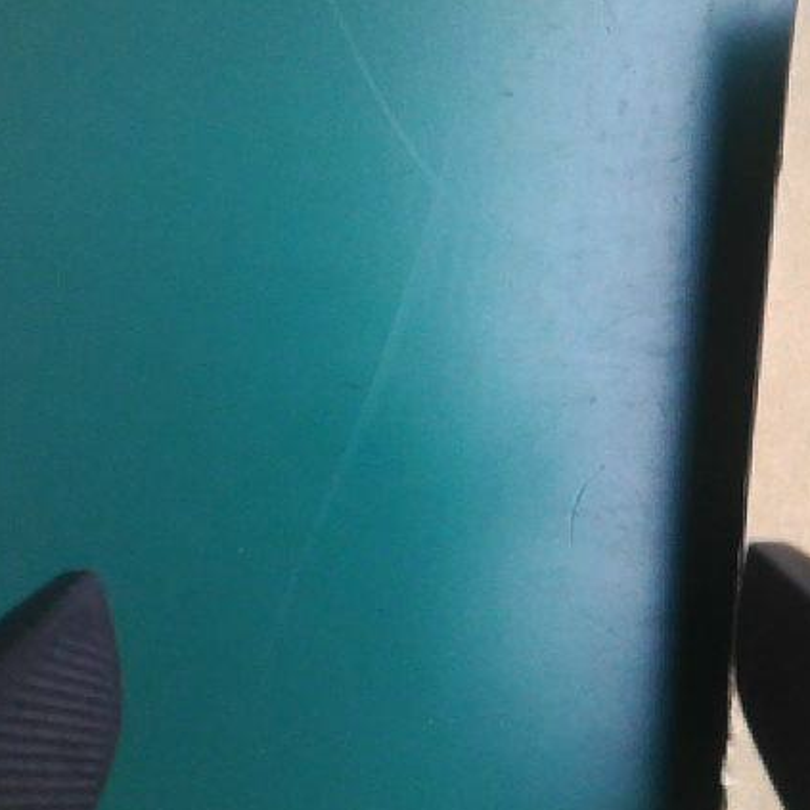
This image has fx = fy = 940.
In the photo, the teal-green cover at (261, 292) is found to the left of the gripper.
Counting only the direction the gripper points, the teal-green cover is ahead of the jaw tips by 18 centimeters.
